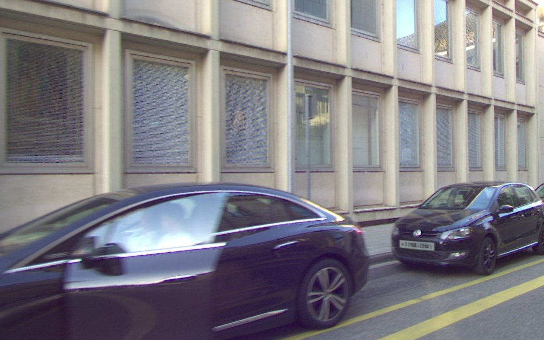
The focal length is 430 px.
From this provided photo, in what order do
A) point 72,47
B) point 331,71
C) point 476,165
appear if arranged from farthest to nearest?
point 476,165, point 331,71, point 72,47

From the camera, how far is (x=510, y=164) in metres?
17.0

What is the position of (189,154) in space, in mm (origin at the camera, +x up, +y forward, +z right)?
(312, 9085, -1666)

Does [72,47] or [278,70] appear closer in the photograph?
[72,47]

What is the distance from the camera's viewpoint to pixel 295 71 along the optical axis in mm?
10677

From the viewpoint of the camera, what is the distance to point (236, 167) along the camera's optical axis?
967cm

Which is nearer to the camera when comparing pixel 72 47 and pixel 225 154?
pixel 72 47

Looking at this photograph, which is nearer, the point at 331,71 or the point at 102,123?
the point at 102,123

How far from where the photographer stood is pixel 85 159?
800 centimetres

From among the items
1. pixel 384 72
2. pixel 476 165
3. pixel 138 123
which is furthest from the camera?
pixel 476 165

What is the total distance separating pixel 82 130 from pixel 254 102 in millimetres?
3846

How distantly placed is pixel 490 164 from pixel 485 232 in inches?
423

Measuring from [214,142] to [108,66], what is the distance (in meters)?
2.37

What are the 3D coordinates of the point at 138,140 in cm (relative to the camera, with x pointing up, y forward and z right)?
(53, 854, -250)

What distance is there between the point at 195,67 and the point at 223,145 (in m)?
1.67

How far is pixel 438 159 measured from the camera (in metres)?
13.5

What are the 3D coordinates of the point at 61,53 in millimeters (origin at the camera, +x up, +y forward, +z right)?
(2020, 8255, -3765)

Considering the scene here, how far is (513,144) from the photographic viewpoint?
16.9 metres

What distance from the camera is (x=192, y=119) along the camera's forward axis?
9125 mm

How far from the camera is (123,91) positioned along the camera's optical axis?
27.5 ft

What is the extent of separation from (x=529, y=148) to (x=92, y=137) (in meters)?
17.6

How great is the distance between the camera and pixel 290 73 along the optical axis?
32.1 feet

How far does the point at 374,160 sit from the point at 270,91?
4.27m
